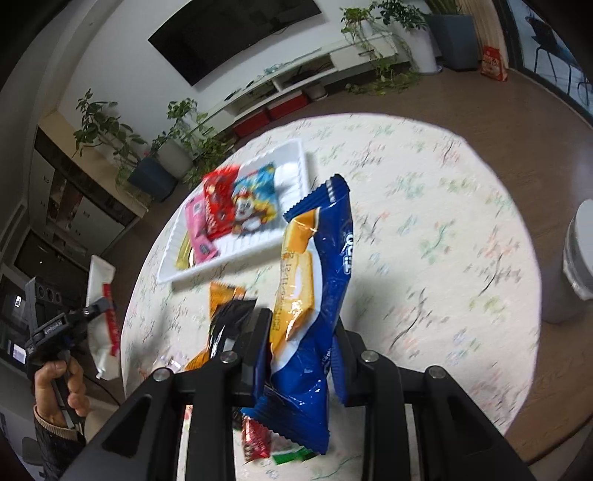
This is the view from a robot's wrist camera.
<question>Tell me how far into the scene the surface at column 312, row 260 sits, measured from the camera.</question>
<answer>0.10 m</answer>
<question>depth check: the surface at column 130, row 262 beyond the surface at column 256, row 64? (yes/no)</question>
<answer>yes</answer>
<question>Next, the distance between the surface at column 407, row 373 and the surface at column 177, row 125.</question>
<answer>2.30 m</answer>
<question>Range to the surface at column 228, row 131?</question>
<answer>1.80 m</answer>
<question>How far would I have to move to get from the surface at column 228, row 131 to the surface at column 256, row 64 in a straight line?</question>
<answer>0.70 m</answer>
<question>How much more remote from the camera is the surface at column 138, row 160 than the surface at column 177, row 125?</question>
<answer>0.28 m</answer>
